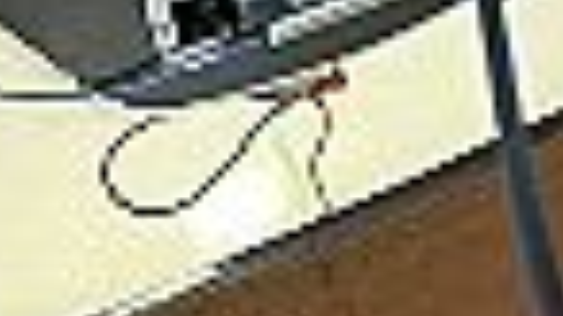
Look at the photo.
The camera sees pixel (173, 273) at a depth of 90.2cm.
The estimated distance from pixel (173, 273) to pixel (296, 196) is 18.9cm.
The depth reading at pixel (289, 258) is 97.1cm.
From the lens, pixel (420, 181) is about 103.7cm away.
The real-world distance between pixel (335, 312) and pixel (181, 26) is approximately 70.3cm.
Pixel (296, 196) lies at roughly 93.7cm from the camera.
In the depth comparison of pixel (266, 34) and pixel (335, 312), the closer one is pixel (266, 34).
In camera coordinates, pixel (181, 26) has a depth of 40.8cm.
